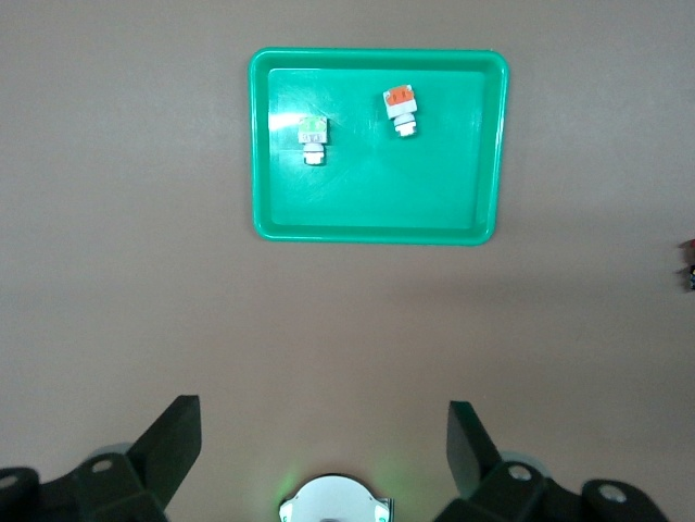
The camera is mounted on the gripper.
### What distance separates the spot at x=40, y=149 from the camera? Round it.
Close to 0.59 m.

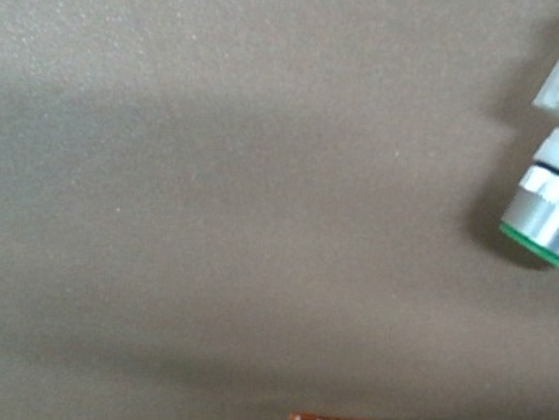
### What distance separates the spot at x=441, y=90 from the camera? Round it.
Close to 0.15 m.

